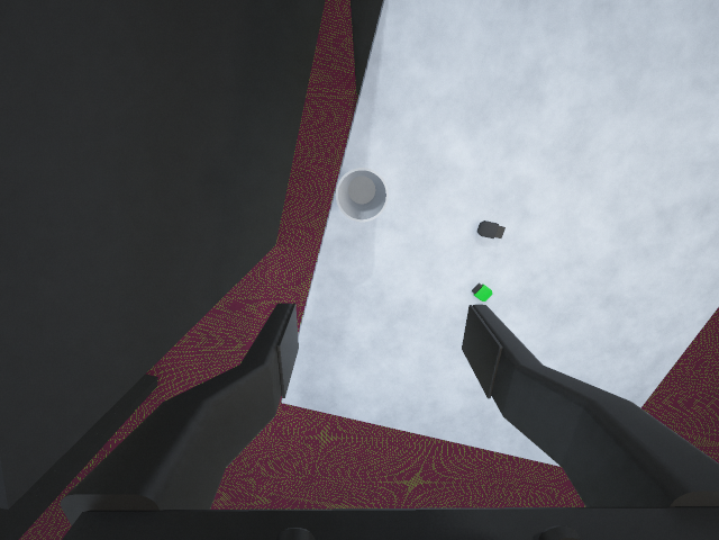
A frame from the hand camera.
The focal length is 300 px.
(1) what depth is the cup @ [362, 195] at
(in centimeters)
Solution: 45.5 centimeters.
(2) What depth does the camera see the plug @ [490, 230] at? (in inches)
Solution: 18.2 inches.
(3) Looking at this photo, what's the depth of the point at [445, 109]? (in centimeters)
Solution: 41.9 centimeters.
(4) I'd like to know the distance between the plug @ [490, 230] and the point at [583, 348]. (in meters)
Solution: 0.300 meters.
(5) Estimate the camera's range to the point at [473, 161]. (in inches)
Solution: 17.4 inches.
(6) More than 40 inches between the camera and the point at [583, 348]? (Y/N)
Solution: N.
